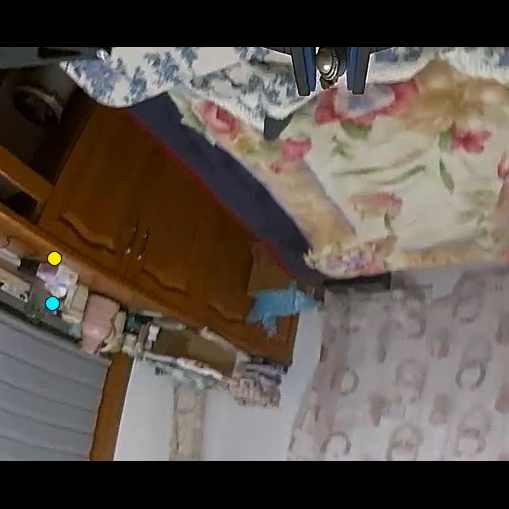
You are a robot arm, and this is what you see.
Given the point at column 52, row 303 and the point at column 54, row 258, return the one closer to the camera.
point at column 54, row 258
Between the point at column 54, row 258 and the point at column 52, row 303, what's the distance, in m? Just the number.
0.32
